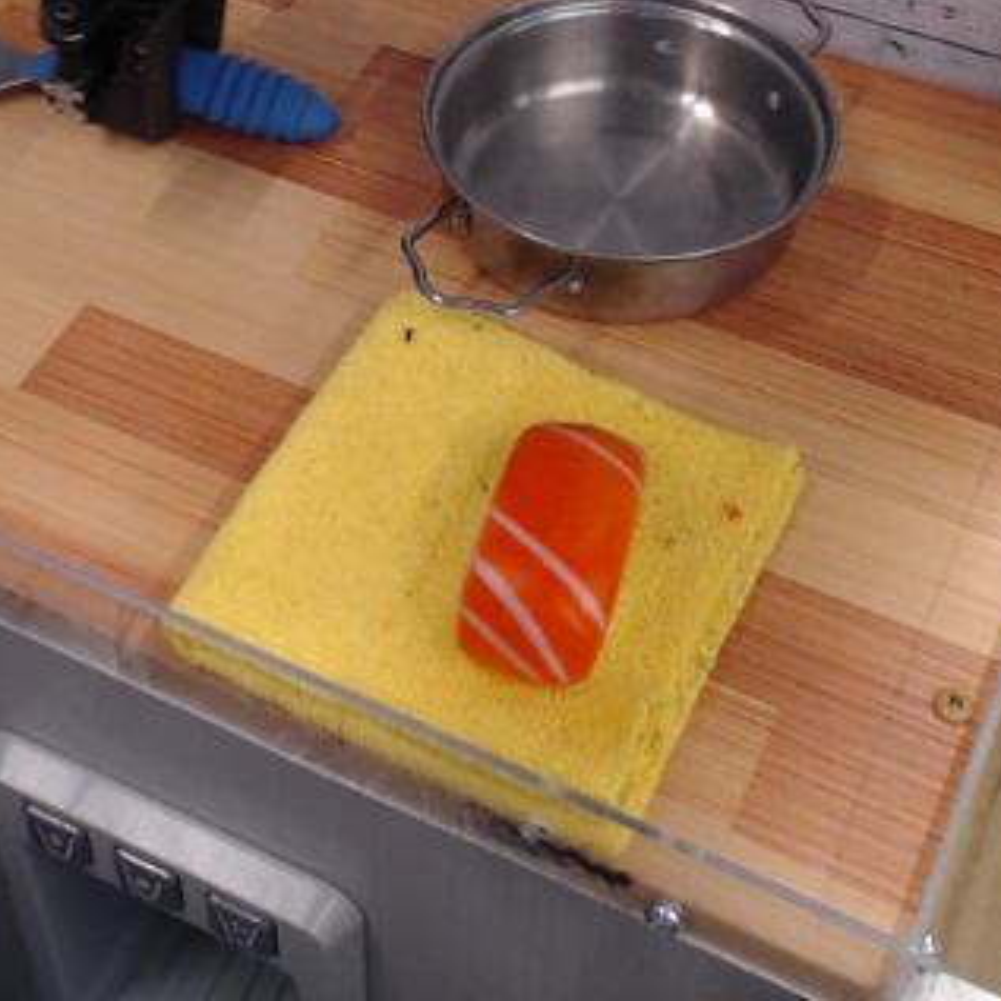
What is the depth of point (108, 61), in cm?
46.6
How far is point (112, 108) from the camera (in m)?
0.50
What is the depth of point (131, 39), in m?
0.47
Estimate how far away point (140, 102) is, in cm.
49.9
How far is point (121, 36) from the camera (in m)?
0.47
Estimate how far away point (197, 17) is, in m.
0.52
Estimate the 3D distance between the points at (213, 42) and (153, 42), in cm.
5.8
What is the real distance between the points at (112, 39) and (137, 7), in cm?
1.0
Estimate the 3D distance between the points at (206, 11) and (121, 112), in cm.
3.8
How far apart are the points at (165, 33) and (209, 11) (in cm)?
4.6
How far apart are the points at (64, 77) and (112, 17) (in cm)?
2.1
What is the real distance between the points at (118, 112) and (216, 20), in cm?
3.9
